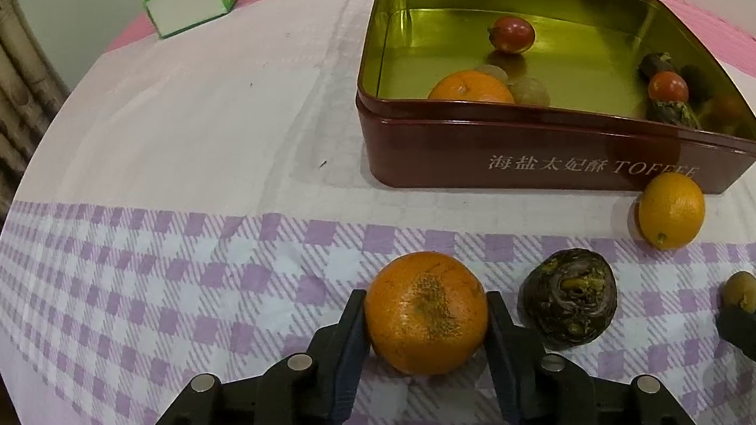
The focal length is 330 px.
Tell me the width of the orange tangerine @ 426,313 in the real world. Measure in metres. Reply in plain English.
A gripper closing on the orange tangerine @ 426,313 needs an opening of about 0.038 m.
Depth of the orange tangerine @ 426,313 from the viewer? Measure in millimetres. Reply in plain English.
From the viewpoint of this photo, the orange tangerine @ 426,313 is 95 mm away.
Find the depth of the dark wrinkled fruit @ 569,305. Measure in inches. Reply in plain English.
Measured from the camera, the dark wrinkled fruit @ 569,305 is 4.2 in away.
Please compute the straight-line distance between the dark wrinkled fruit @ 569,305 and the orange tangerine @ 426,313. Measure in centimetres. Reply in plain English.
In the real scene, the dark wrinkled fruit @ 569,305 and the orange tangerine @ 426,313 are separated by 5.2 cm, point to point.
